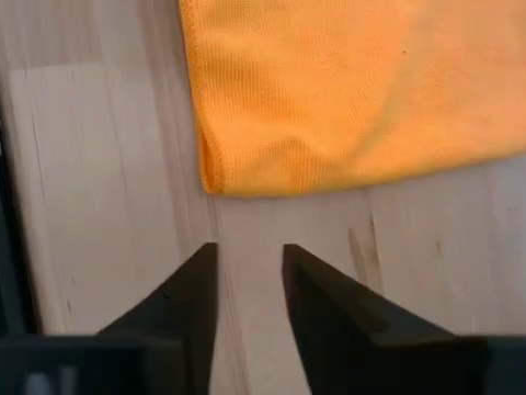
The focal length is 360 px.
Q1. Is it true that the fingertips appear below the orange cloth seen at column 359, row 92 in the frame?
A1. Yep.

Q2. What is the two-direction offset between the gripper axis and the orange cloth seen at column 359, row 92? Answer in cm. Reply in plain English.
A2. Before approaching the orange cloth, the arm must first move 7 centimetres right and 4 centimetres up.

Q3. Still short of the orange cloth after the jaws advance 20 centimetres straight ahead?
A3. nope

